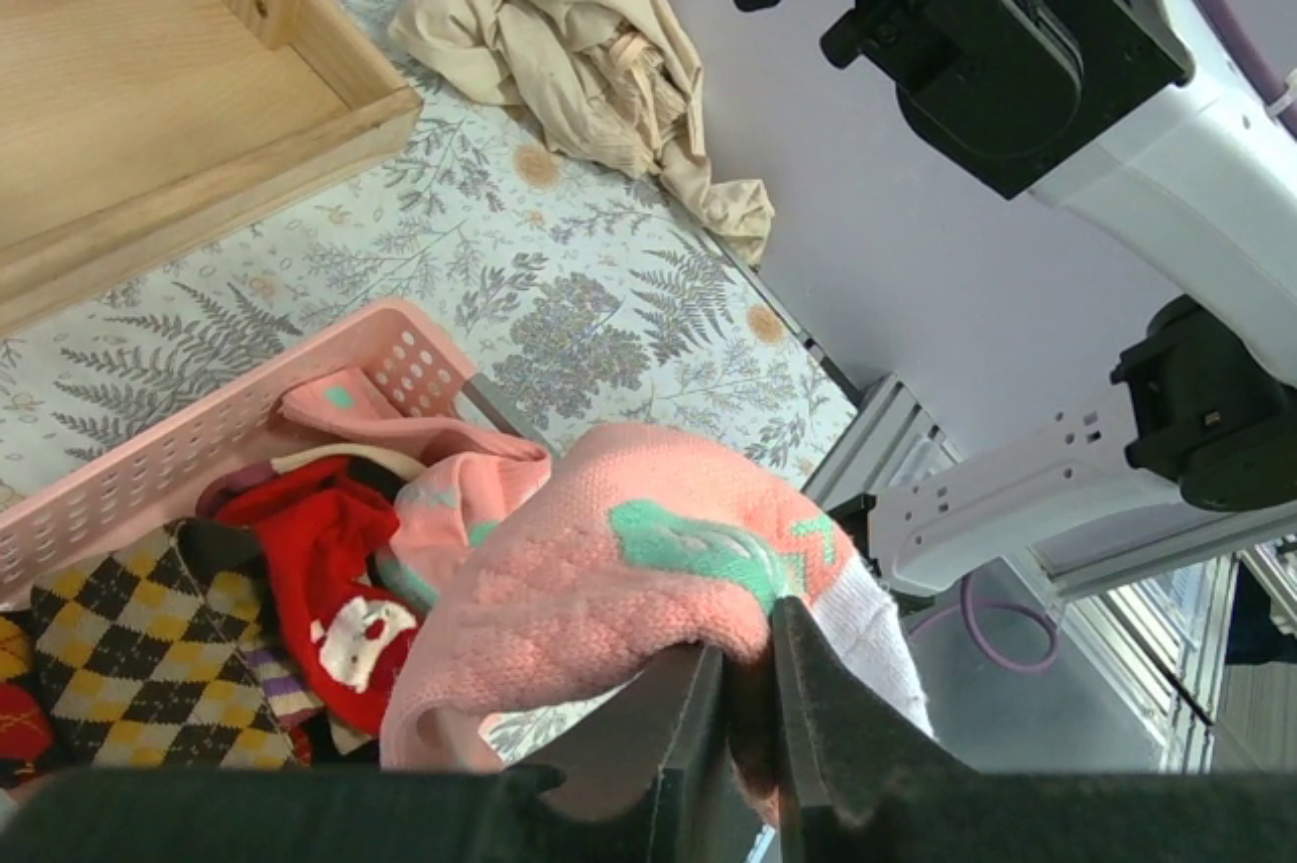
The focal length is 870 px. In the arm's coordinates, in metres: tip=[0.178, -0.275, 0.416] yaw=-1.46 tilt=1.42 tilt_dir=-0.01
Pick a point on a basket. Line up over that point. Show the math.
Basket: pixel (134, 488)
Going straight down, the gripper lands at: (277, 840)
Gap right in the picture ≈ -0.110 m
Gap up in the picture ≈ 0.146 m
Picture right, in the arm's axes = (cos(yaw), sin(yaw)) = (cos(-1.46), sin(-1.46)) = (0.111, -0.994)
Picture up, in the arm's axes = (-sin(yaw), cos(yaw)) = (0.994, 0.111)
Move = gap right × picture right + gap up × picture up = -0.110 × (0.111, -0.994) + 0.146 × (0.994, 0.111) = (0.133, 0.126) m
New position = tip + move = (0.178, -0.275) + (0.133, 0.126) = (0.311, -0.149) m
Distance to move = √(0.133² + 0.126²) = 0.183 m
Lined up before the move (within 0.02 m)? 0.183 ≥ 0.02, so no
